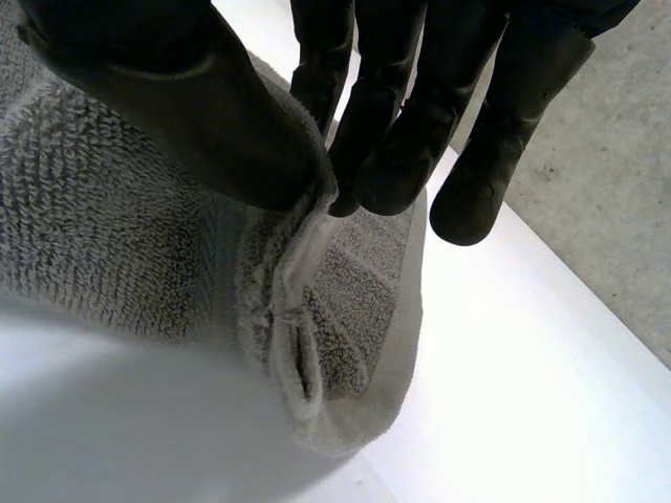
### How far apart, point to point, are the point at (280, 21) and the point at (435, 259) in mm? Tell me briefly.
Around 436 mm, point to point.

### Is the point at (278, 460) nearer to the camera than the point at (435, 259), or the other way round? Answer in a sentence.
That's the point at (278, 460).

### Determine whether the point at (630, 327) is positioned farther from the camera than the point at (596, 337). True or false?
True

### Depth reading at the point at (35, 472) in mm? Answer in a sentence.
Its depth is about 114 mm.

### So how far away from us is the point at (280, 21) in this picture in mm? Tell me briefly.
Around 585 mm.

### the depth at the point at (647, 266) in mm? Answer in a sentence.
Its depth is about 548 mm.

